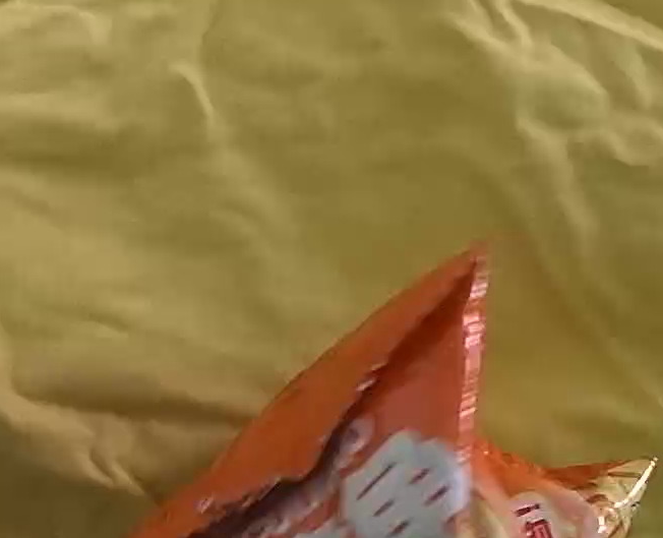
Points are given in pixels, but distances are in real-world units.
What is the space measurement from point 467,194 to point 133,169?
0.227 ft

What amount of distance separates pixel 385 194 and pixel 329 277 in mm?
20

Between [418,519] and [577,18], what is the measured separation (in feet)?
0.39

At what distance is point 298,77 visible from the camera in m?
0.13

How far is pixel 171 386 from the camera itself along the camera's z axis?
12.3cm

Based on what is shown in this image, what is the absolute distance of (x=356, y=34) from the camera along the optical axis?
0.13 meters

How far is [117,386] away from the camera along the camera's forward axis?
0.12m

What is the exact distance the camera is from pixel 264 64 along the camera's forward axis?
0.431 feet

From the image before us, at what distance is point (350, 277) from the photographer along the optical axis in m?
0.12

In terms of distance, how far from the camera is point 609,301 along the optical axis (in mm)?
123

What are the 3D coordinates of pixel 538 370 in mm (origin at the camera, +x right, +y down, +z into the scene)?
(42, 20, 120)

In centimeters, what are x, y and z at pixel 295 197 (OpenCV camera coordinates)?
(-0.7, -1.5, 12.7)

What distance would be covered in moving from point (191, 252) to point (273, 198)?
20 millimetres

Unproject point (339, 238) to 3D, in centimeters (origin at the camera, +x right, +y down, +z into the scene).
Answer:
(0.1, -0.6, 12.6)

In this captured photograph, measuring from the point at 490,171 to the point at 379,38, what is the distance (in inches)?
1.51

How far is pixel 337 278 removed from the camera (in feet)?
0.41

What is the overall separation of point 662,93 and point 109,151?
12.2 cm

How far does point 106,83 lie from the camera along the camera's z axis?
0.432 ft
